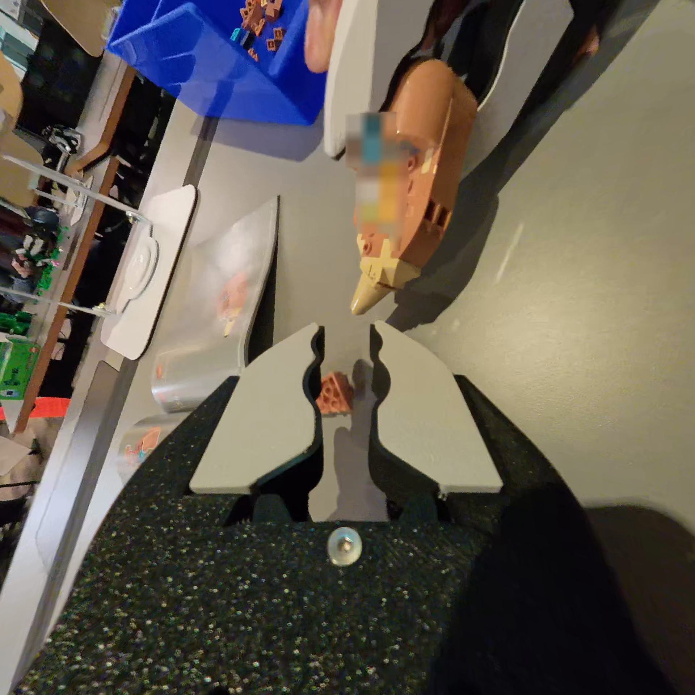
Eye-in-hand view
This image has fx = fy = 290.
- Next: the surface at (368, 37) or the surface at (376, 283), which is closer to the camera? Answer in a sentence.
- For the surface at (368, 37) versus the surface at (376, 283), closer to the camera is the surface at (368, 37).
- Check whether the distance from the camera to the surface at (101, 112) is below 540 mm.
- no
- How far does the surface at (679, 581) lie from the point of view of this shot? Answer in a sentence.
- From where the picture was taken, the surface at (679, 581) is about 90 mm away.
- Distance of the surface at (659, 278) from the lens? Answer in a sentence.
- The picture puts the surface at (659, 278) at a depth of 108 mm.
- Is distance camera to the surface at (432, 346) smaller than 80 mm?
- no
- Depth estimate for the surface at (10, 244), please. Answer in a sentence.
- From where the picture was taken, the surface at (10, 244) is about 1474 mm away.
